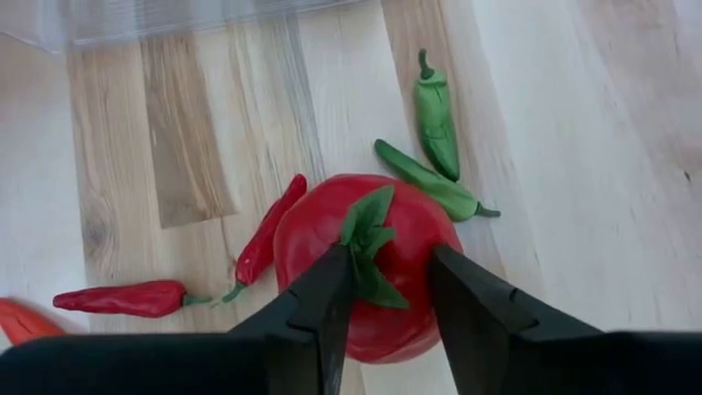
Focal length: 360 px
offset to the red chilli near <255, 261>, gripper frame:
left 54 mm, down 25 mm and forward 41 mm
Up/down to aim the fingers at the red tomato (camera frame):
down
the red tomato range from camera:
102 mm
